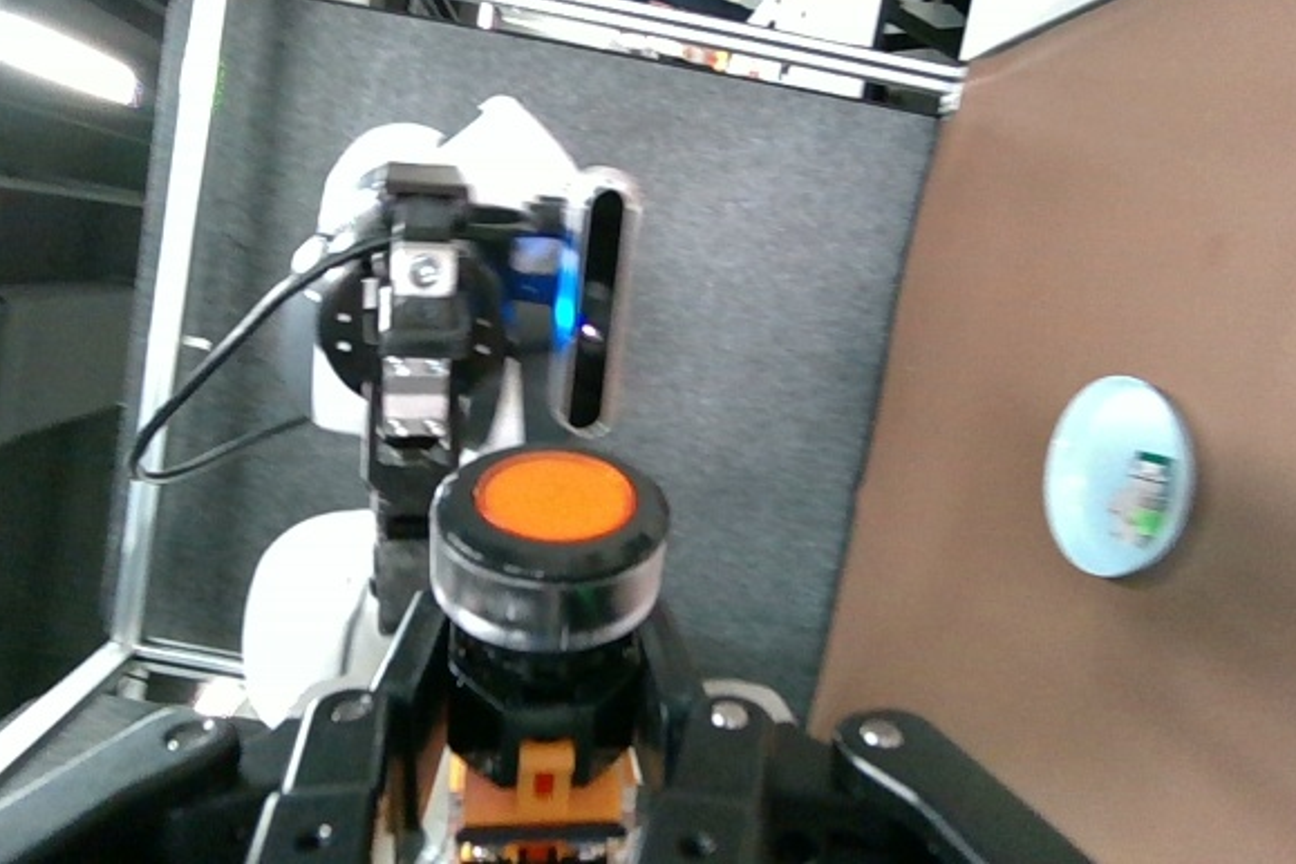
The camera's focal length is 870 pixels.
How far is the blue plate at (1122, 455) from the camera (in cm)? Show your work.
Real size ≈ 18.1 cm
Edge pixels: (1119, 377), (1119, 576)
Size in pixels = 576 - 377 = 199 px
Distance from the camera = focal length × real size / size in pixels = 870 × 18.1 / 199 = 79.1 cm
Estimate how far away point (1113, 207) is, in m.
0.896
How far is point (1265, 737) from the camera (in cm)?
60.1
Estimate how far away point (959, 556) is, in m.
1.088
